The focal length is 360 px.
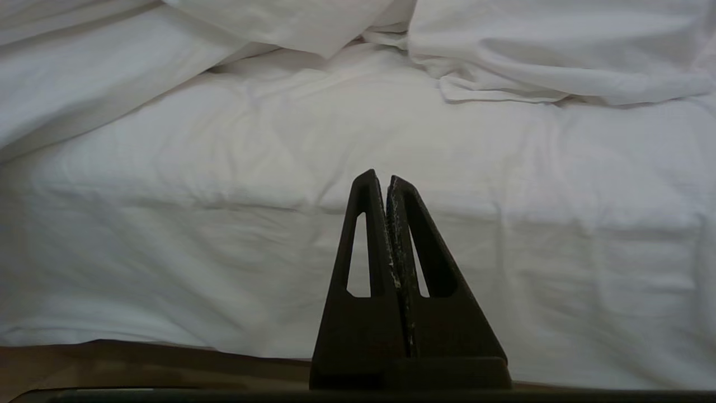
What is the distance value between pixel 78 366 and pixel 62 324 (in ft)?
1.29

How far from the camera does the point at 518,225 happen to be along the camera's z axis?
0.29 m

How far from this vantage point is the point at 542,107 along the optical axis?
1.117 ft

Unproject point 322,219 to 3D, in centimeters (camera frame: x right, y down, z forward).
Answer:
(-3.4, 1.5, 31.9)

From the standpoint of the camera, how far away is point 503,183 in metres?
0.30

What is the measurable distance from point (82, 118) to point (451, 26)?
35.7 centimetres

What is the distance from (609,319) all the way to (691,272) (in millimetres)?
73

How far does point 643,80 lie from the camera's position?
0.32 meters

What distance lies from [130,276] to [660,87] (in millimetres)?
566

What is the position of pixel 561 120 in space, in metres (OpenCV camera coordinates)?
(0.182, -0.074, 0.329)

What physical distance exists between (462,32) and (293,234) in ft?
0.82

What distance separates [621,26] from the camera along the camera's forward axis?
30.3 cm

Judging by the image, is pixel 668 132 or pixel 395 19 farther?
pixel 395 19

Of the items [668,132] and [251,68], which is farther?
[251,68]

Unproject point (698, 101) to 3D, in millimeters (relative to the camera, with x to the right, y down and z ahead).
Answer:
(311, -93, 334)

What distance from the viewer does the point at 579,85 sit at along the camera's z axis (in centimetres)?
32.3

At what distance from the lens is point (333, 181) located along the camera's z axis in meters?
0.31

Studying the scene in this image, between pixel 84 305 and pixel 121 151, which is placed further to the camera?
pixel 84 305

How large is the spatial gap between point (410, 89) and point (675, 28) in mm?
218

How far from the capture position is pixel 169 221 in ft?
1.12

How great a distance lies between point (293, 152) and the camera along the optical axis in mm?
322
